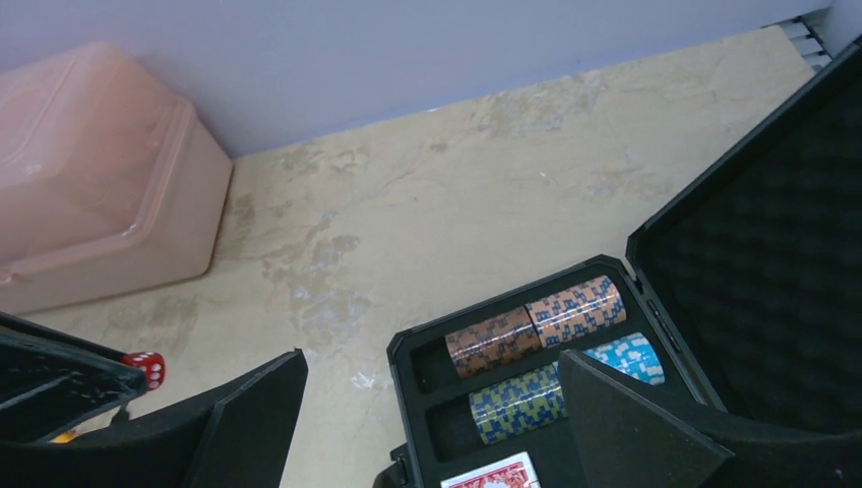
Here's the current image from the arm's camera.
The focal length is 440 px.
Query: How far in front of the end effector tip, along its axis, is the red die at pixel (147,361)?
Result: Roughly 0.052 metres
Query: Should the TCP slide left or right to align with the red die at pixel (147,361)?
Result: Left
